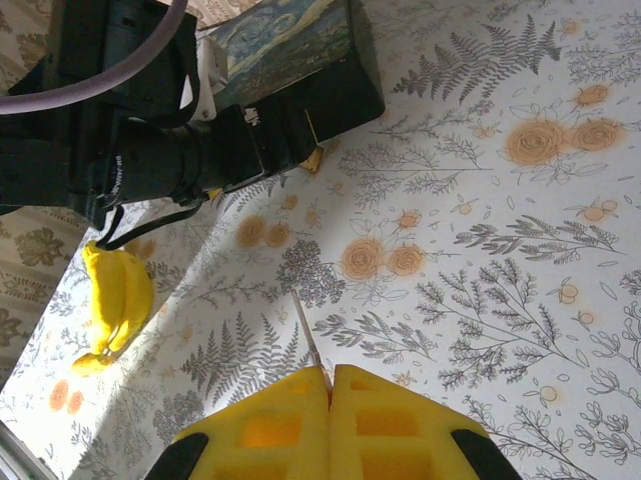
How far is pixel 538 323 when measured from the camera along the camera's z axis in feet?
0.87

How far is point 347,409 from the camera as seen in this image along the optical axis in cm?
7.1

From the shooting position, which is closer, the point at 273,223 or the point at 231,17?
the point at 273,223

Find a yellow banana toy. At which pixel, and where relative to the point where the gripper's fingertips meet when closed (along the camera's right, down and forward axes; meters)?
(118, 294), offset (-0.234, 0.027, 0.348)

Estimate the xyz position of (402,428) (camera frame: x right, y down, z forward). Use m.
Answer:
(0.015, 0.036, 0.073)

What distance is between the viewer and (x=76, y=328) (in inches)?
21.00

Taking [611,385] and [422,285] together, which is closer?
[611,385]

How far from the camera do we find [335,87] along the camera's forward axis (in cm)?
37.8

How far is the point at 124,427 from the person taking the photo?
16.30 inches

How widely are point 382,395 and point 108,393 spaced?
0.48 m

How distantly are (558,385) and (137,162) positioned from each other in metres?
0.29

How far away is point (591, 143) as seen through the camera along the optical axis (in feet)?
0.97

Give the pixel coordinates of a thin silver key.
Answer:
[308,335]

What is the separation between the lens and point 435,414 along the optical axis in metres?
0.07

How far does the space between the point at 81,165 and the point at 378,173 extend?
0.843 feet

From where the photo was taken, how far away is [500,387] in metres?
0.26

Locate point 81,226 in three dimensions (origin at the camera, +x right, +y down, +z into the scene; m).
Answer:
(-0.438, -0.024, 0.702)

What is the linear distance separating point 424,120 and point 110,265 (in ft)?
1.28

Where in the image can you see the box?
(291, 34)

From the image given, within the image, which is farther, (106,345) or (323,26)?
(106,345)
